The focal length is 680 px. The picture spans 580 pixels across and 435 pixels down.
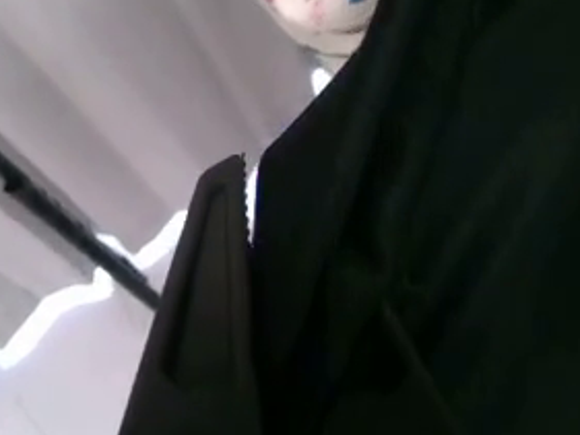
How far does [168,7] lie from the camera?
1139 mm

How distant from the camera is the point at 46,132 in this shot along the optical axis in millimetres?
1160

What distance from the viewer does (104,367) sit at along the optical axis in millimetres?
1356

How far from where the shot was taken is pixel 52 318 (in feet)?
4.717

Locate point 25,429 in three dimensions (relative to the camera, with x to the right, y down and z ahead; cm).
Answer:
(-54.2, 43.6, 133.1)

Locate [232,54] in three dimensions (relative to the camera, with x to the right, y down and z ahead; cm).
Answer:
(-11.4, -31.5, 128.7)

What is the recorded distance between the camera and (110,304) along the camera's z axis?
4.638ft

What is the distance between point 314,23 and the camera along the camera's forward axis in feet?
2.347

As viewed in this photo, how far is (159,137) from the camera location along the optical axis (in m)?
1.310

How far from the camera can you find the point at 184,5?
1.155m

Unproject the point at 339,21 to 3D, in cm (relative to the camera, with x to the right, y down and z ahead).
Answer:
(4.9, -20.4, 70.9)

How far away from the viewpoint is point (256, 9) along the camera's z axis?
4.069 ft
